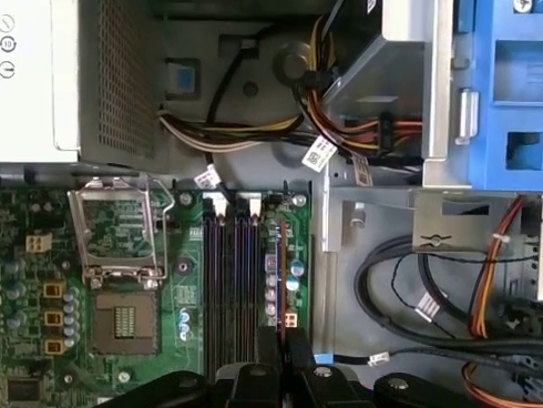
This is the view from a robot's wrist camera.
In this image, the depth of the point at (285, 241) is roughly 27.9 cm.
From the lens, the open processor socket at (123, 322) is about 27.5 cm away.
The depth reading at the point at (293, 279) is 27.4 cm.
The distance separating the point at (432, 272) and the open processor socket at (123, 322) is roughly 20.8 cm.
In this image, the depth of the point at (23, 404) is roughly 27.4 cm.
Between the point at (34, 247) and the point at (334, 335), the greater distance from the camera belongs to the point at (334, 335).
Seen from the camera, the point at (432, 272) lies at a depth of 29.9 cm.
